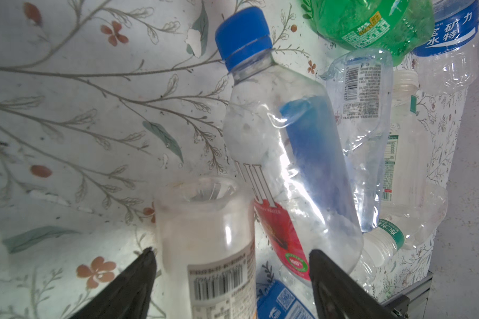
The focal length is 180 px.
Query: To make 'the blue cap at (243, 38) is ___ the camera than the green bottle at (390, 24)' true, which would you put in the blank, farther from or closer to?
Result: Closer to.
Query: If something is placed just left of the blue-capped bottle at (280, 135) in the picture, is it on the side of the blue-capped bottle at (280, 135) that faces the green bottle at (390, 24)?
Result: No.
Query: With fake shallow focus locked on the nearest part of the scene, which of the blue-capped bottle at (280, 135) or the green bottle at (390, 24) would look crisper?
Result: The blue-capped bottle.
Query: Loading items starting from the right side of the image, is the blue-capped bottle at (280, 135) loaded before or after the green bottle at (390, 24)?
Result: After.
